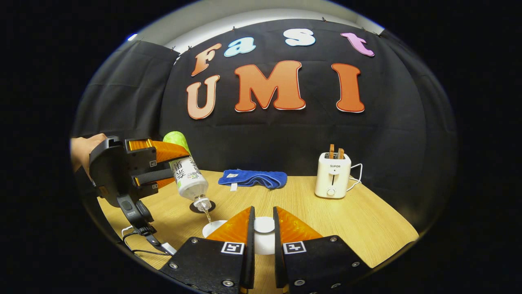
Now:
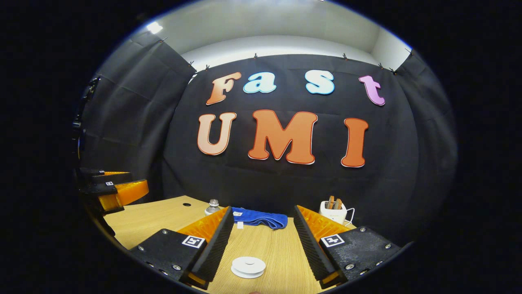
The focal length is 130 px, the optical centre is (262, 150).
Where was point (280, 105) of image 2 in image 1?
[261, 59]
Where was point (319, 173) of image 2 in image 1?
[314, 120]
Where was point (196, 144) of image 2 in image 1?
[187, 113]
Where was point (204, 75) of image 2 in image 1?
[187, 55]
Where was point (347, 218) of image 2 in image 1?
[354, 175]
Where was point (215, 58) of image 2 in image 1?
[196, 40]
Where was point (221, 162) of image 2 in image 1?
[211, 124]
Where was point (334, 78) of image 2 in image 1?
[314, 33]
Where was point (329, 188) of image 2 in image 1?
[328, 136]
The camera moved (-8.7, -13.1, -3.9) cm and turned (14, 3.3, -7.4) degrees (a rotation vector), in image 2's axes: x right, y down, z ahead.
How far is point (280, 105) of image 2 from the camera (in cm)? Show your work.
In image 1: (261, 59)
Lens distortion: too large to triangulate
Depth by eye ≈ 77.5 cm
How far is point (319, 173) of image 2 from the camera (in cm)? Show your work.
In image 1: (314, 120)
Lens distortion: too large to triangulate
Depth by eye ≈ 64.9 cm
